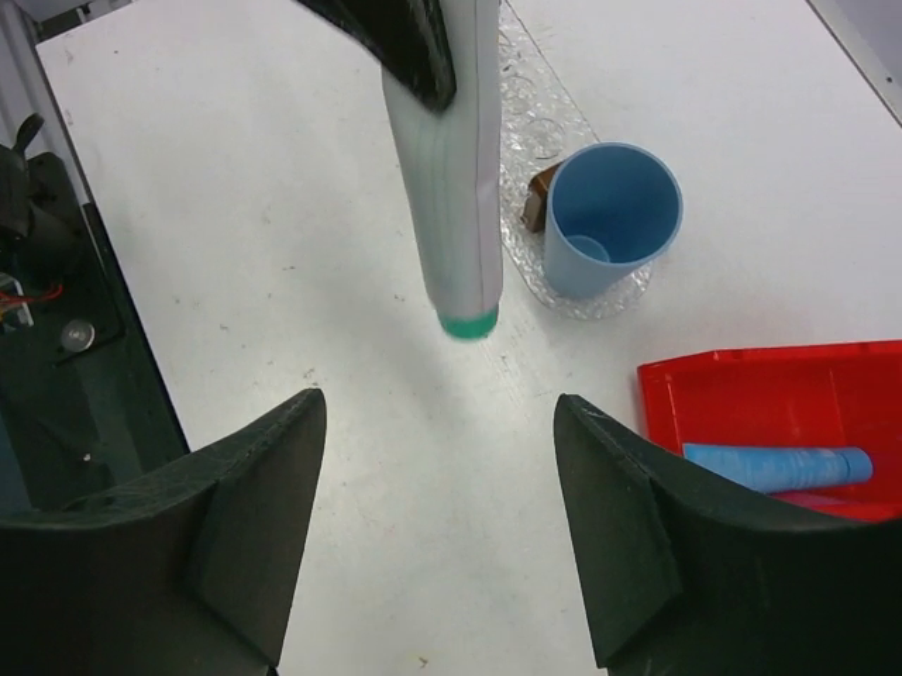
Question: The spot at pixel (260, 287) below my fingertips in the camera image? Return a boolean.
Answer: false

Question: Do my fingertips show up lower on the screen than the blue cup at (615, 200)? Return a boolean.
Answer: true

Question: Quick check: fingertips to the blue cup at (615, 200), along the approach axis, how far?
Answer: 26.9 cm

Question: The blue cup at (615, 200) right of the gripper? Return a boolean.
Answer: true

